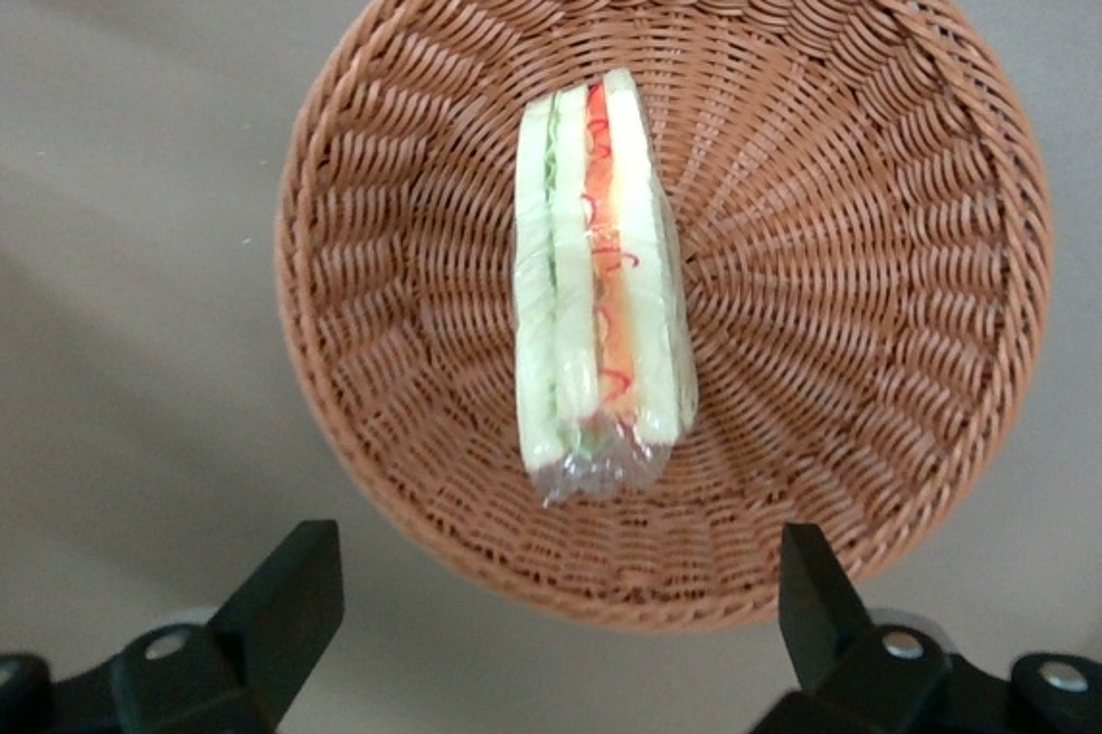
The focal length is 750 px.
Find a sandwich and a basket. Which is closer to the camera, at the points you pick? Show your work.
Sandwich: pixel (598, 276), depth ≈ 23.8 cm
Basket: pixel (869, 207), depth ≈ 30.8 cm
Comparison: 23.8 < 30.8
Closer to the camera: sandwich
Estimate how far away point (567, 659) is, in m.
0.389
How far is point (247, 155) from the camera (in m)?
0.340
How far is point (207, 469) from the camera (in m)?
0.381
